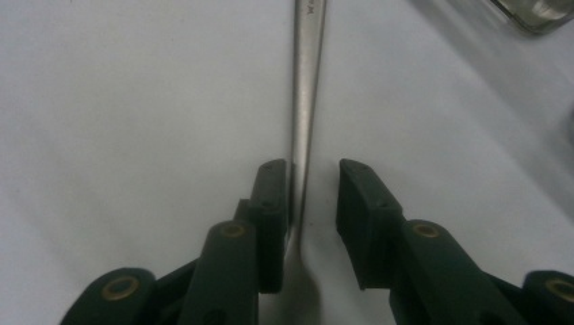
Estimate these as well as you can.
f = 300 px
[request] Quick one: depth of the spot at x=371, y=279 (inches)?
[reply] 2.8 in.
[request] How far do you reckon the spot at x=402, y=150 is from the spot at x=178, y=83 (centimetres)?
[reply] 9.1 cm.
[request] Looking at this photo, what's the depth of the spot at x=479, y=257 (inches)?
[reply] 4.3 in.
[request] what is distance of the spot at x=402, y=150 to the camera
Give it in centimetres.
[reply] 11.3 cm.
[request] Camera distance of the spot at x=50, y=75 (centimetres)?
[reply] 11.7 cm.
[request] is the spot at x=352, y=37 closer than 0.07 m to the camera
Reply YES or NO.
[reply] NO.
